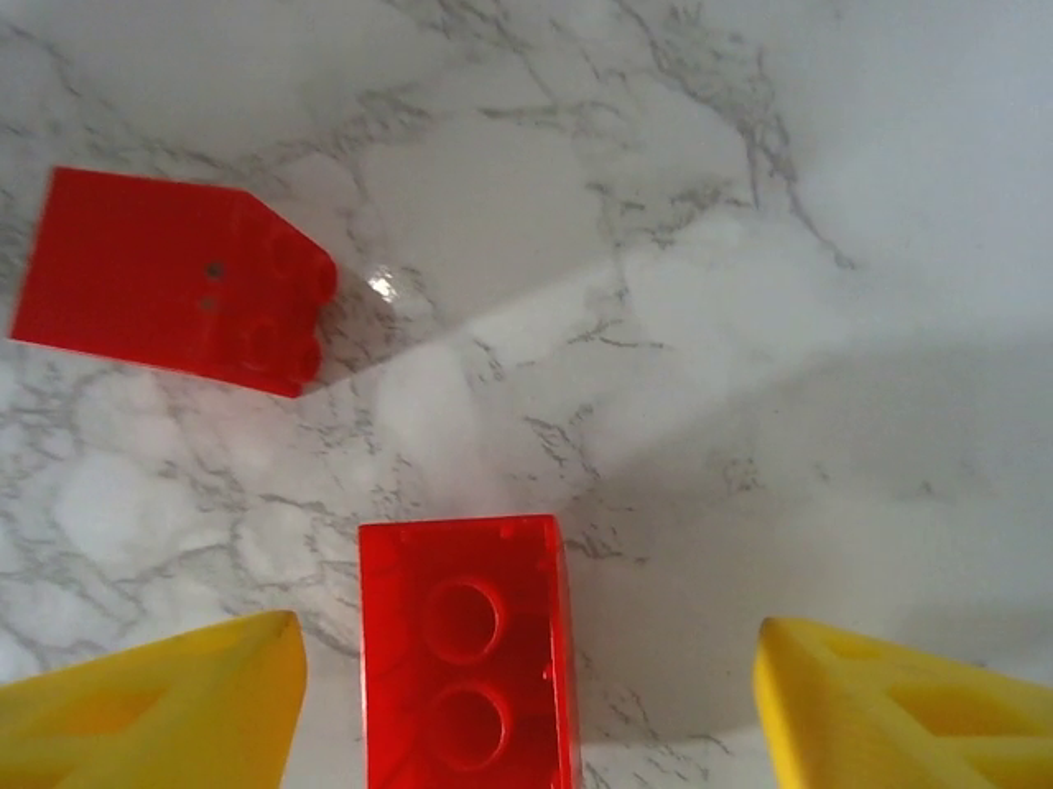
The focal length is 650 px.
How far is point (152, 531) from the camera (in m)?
0.134
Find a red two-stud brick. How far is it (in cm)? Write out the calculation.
Position in the image: (469, 650)
Edges: (363, 661), (570, 651)
Apparent size = sqrt((570 - 363)^2 + (661 - 651)^2) = 207 px
True size: about 3.2 cm
Depth = focal length * true size / apparent size = 650 * 3.2 / 207 = 10.0 cm
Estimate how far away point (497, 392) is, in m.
0.127
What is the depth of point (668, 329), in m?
0.123
